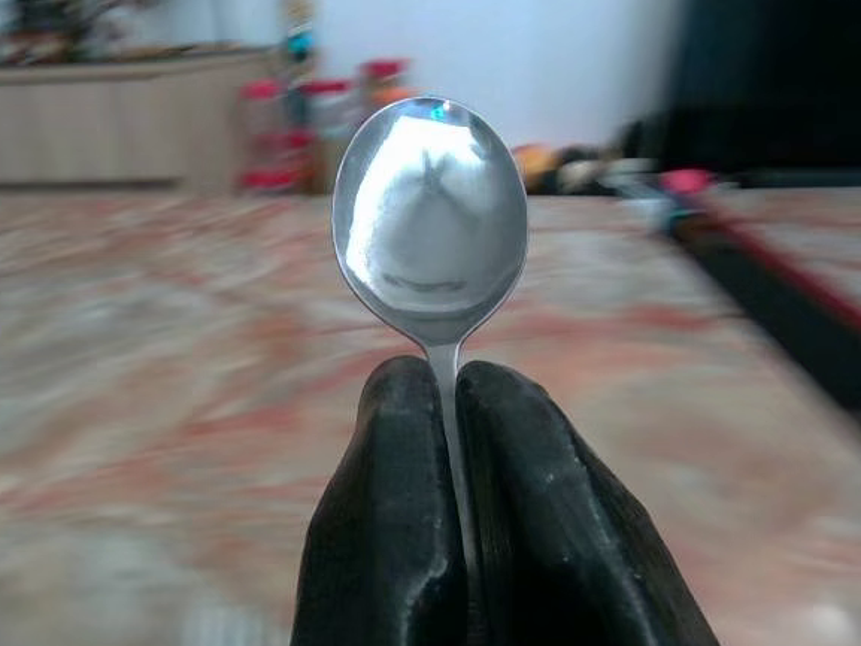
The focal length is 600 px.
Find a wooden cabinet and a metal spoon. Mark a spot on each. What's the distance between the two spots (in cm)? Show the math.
Wooden cabinet: pixel (57, 132), depth: about 83.2 cm
Metal spoon: pixel (429, 215), depth: about 12.3 cm
Offset across the image: about 54.5 cm
Depth offset = 83.2 - 12.3 = 70.9 cm
Straight-line distance = sqrt(offset across the image^2 + depth offset^2) = sqrt(54.5^2 + 70.9^2) = 89.4 cm
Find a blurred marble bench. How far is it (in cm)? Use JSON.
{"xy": [99, 379], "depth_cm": 36.9}
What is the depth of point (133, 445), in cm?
30.6
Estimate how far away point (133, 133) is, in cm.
82.3
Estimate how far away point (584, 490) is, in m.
0.063
